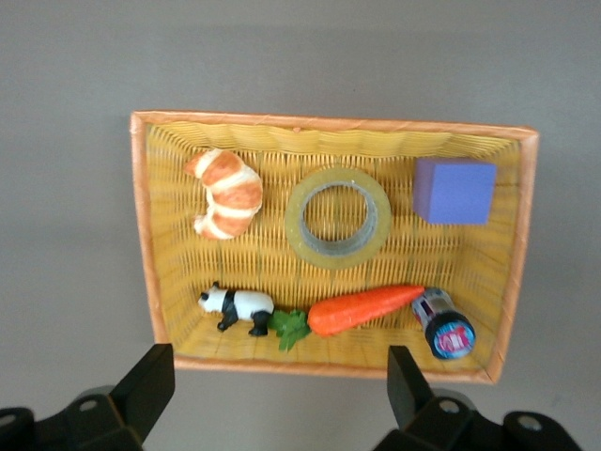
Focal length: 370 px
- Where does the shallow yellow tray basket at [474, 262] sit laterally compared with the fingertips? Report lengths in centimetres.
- 21.1cm right
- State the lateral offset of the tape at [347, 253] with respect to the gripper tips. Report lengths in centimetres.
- 5.8cm right
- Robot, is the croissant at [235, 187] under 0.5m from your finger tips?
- yes
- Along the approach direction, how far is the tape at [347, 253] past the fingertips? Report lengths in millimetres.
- approx. 233mm
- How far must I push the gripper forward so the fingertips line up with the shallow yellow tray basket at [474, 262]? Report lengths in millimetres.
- approx. 263mm
